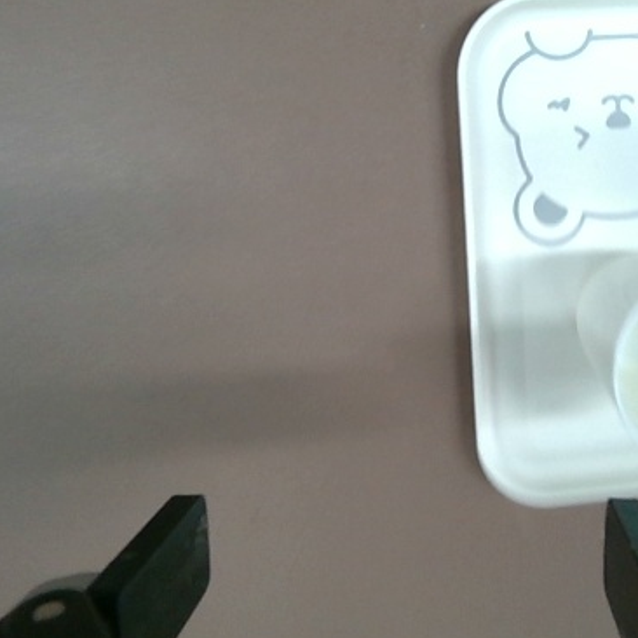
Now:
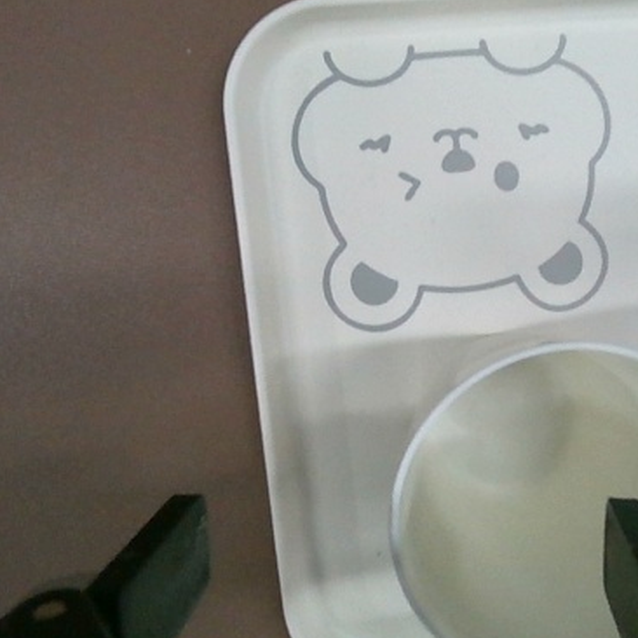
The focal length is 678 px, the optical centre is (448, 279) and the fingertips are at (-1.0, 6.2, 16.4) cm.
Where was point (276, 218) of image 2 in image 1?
[483, 158]
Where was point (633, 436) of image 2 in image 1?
out of view
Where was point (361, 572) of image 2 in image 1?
[526, 421]
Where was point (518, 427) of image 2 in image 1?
out of view
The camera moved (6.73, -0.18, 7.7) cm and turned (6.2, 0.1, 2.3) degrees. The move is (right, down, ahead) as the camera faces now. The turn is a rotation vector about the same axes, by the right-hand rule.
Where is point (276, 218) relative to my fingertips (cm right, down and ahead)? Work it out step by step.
Same point in image 1: (483, 158)
Lens distortion: small
Without the rotation = (483, 158) rotated by (-6.2, -0.1, -2.3) degrees = (478, 231)
Shift in x = 478 − 276 = 202 px
Pixels from centre = 478 − 448 = 30 px
Depth = (focal length × move right − pixels from centre × move ahead) / shift = (678 × 6.73 − 30 × 7.7) / 202 = (4562.94 − 231) / 202 = 4331.94 / 202 = 21.4 cm
Right of the camera = (x − centre x) × depth / focal length = (276 − 448) × 21.4 / 678 = -5.4 cm
Down from the camera = (y − centre y) × depth / focal length = (218 − 279) × 21.4 / 678 = -1.9 cm
Offset = (right, down, depth) − fingertips = (-5.4, -1.9, 21.4) − (-1.0, 6.2, 16.4) = (-4.4, -8.1, 5.0) cm
Would the fingertips close on that exact spot? no
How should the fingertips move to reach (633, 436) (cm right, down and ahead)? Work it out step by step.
Same point in image 1: out of view, so can't triangulate
Depth ≈ 20.4 cm
Right of the camera = (x − centre x) × depth / focal length = (633 − 448) × 20.4 / 678 = 5.6 cm
Down from the camera = (y − centre y) × depth / focal length = (436 − 279) × 20.4 / 678 = 4.7 cm
Offset = (right, down, depth) − fingertips = (5.6, 4.7, 20.4) − (-1.0, 6.2, 16.4) = (6.6, -1.5, 4.0) cm
Would the fingertips close on that exact spot? no
